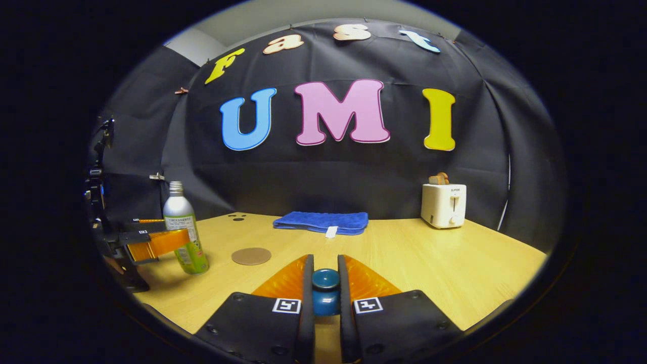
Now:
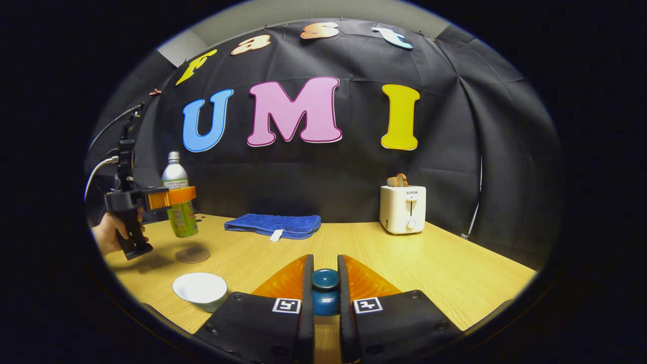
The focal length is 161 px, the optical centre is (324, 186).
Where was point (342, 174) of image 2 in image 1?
[389, 173]
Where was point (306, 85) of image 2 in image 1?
[352, 87]
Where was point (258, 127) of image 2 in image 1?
[307, 127]
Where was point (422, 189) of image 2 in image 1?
[463, 187]
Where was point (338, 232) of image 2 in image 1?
[387, 228]
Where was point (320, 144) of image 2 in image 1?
[369, 144]
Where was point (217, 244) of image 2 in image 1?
[274, 243]
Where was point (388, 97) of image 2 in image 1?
[428, 101]
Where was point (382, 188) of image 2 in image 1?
[424, 186]
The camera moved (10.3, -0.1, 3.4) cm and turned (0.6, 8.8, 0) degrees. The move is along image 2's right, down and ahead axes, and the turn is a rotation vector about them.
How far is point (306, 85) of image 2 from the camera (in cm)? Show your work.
Match in image 1: (352, 87)
Lens distortion: too large to triangulate
Depth: about 54.0 cm
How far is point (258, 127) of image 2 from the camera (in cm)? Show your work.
Match in image 1: (307, 127)
Lens distortion: too large to triangulate
Depth: about 58.8 cm
